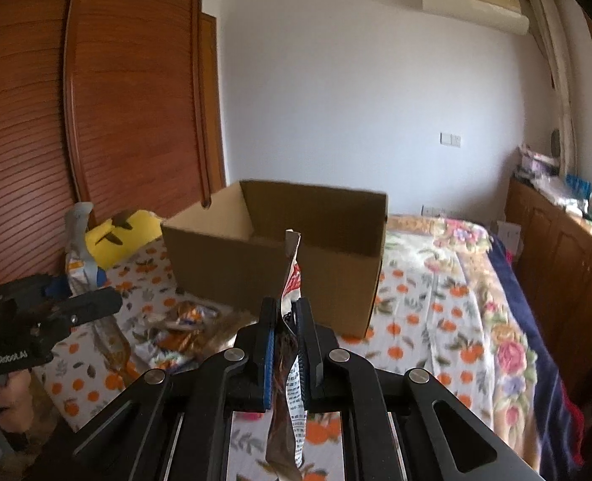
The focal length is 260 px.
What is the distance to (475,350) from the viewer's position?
262mm

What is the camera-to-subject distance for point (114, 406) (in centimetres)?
4.8

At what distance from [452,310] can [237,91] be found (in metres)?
2.284

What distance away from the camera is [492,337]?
551 millimetres

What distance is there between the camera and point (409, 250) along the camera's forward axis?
1.021 meters

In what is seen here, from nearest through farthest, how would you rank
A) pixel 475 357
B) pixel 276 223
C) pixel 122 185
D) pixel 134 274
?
pixel 475 357, pixel 134 274, pixel 276 223, pixel 122 185

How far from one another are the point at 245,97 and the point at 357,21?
45.67 inches

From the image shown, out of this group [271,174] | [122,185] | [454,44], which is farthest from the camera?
[271,174]

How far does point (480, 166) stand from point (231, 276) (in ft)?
6.831

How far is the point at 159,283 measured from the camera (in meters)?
0.411

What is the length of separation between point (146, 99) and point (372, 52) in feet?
5.253

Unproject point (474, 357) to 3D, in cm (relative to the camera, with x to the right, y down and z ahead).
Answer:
(23.5, 15.2, 25.4)

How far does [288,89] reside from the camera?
1838 millimetres

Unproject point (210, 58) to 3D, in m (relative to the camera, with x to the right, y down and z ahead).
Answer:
(-0.711, -1.556, 1.732)

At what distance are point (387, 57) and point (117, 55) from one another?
68.47 inches

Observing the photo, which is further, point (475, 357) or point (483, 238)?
point (483, 238)

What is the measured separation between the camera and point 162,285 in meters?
0.403

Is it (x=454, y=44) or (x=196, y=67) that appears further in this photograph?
(x=454, y=44)

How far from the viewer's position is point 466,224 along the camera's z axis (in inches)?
44.77

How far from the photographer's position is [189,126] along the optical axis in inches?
43.13

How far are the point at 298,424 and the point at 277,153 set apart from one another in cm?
221.0

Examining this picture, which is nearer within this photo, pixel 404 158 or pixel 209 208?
pixel 209 208

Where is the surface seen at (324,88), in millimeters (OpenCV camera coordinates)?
(233, -1173, 1751)
